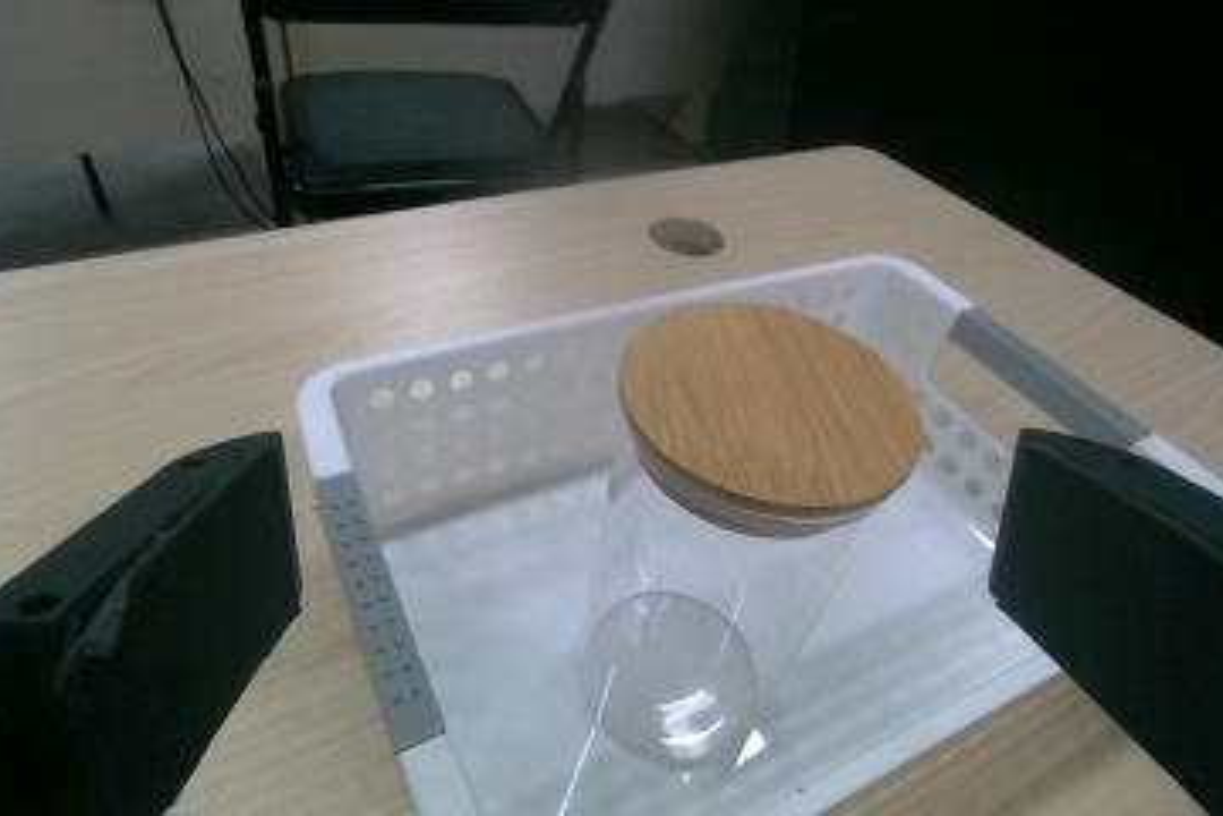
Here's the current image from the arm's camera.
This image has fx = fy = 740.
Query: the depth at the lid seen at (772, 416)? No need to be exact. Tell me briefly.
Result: About 0.16 meters from the camera.
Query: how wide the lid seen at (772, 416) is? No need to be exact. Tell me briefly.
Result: Probably around 0.06 meters.
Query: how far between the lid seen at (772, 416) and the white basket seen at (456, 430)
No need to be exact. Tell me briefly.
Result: Around 0.14 meters.
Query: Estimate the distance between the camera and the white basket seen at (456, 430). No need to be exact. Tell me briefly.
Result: 0.27 meters or so.
